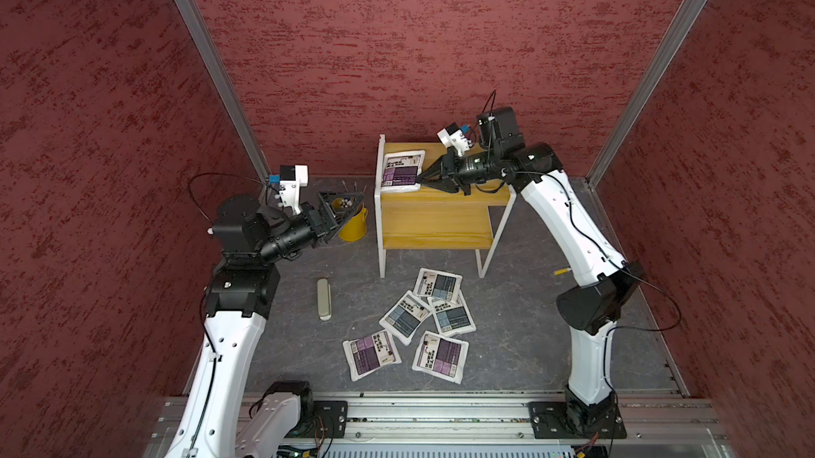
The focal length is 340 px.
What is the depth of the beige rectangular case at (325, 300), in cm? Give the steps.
Endpoints: (325, 278), (325, 321)
Physical span ≈ 11.2 cm
Span in pixels = 321 - 278 = 43 px
Depth = focal length × physical span / span in pixels = 340 × 11.2 / 43 = 88.6 cm
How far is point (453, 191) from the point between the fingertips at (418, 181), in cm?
8.2
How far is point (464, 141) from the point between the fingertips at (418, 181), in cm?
12.7
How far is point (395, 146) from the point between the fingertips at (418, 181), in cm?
16.4
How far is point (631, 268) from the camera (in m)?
0.501
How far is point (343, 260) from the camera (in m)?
1.016
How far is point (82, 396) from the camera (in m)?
0.578
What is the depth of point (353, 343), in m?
0.852
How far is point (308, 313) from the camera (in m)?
0.913
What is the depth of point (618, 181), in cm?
114.7
